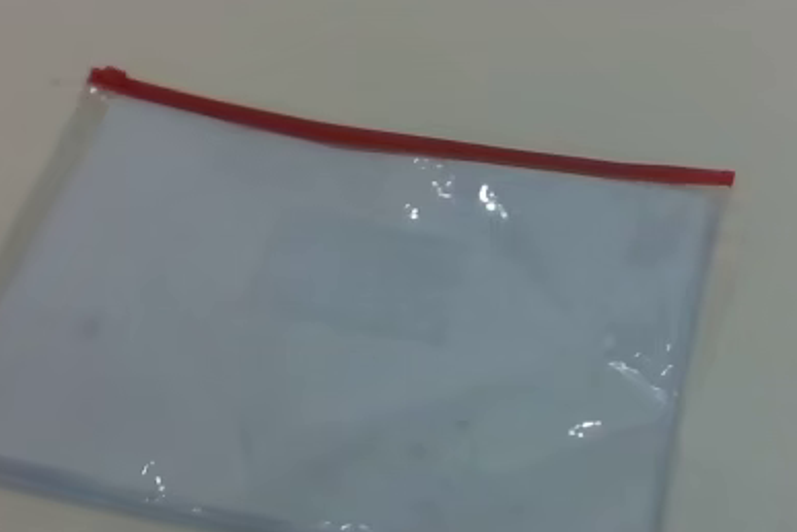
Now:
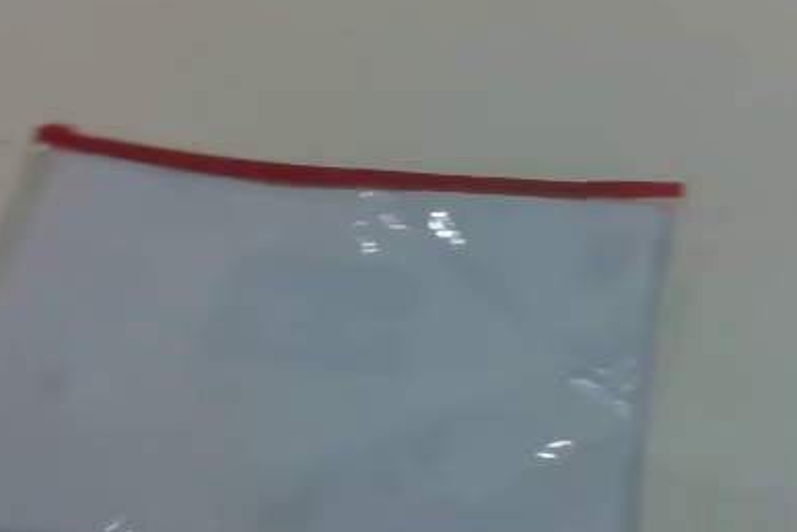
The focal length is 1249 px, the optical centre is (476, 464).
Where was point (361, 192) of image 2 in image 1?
[413, 159]
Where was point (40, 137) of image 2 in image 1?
[94, 79]
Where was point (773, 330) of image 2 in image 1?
out of view
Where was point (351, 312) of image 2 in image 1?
[394, 278]
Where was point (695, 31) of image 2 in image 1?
[757, 23]
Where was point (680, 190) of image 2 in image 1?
[731, 179]
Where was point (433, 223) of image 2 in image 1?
[483, 196]
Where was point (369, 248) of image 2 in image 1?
[416, 216]
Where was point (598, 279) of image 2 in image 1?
[642, 264]
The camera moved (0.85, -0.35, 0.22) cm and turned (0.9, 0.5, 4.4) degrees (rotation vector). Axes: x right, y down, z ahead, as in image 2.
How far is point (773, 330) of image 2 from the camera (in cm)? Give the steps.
In image 1: out of view, so can't triangulate
Depth ≈ 58.5 cm
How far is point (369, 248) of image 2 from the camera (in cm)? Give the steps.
In image 1: (416, 216)
Lens distortion: small
Without the rotation = (416, 216) rotated by (-0.9, -0.5, -4.4) degrees = (387, 242)
Disparity in x = 387 - 369 = 18 px
Pixels from centre = 387 - 476 = -89 px
Depth = (focal length × move right - pixels from centre × move ahead) / disparity = (1249 × 0.85 - (-89) × 0.22) / 18 = (1061.65 - (-19.58)) / 18 = 1081.23 / 18 = 60.1 cm
